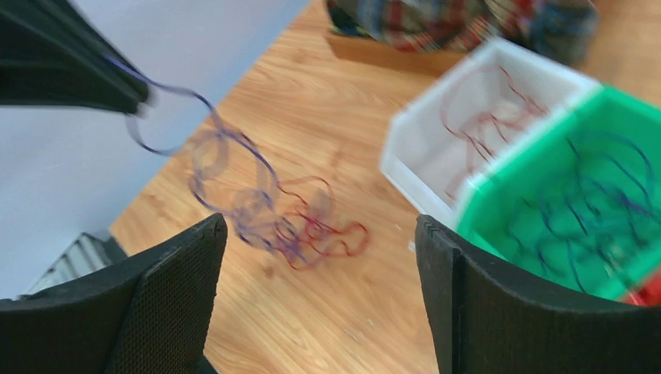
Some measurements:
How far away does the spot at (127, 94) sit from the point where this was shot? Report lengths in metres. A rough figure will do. The camera is 0.19 m from the spot at (127, 94).
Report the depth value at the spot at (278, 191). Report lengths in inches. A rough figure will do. The spot at (278, 191) sits about 21 in away.
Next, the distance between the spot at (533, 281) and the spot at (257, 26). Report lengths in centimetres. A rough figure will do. Approximately 77 cm.
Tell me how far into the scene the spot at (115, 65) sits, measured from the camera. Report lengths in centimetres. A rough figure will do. Roughly 19 cm from the viewpoint.
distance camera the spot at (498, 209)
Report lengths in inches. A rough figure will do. Close to 13 in.
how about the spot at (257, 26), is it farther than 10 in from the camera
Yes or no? Yes.
